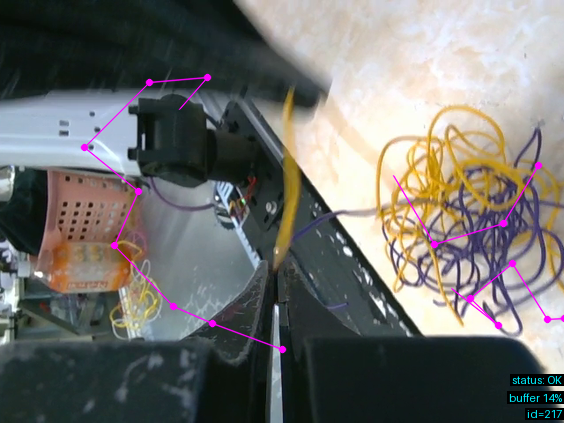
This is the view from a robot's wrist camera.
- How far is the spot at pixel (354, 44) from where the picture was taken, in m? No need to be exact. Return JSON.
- {"result_m": 0.37}
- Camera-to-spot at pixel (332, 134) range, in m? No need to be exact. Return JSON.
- {"result_m": 0.39}
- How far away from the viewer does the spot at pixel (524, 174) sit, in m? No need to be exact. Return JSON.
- {"result_m": 0.25}
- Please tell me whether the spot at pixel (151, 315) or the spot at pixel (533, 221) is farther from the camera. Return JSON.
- {"result": "spot at pixel (151, 315)"}
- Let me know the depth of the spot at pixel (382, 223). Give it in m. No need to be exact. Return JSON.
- {"result_m": 0.33}
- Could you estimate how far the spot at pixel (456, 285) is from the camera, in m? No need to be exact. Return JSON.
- {"result_m": 0.28}
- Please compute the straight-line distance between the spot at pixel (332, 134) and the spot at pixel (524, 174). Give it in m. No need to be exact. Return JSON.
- {"result_m": 0.19}
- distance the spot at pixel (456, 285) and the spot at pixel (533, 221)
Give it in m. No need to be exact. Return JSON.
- {"result_m": 0.07}
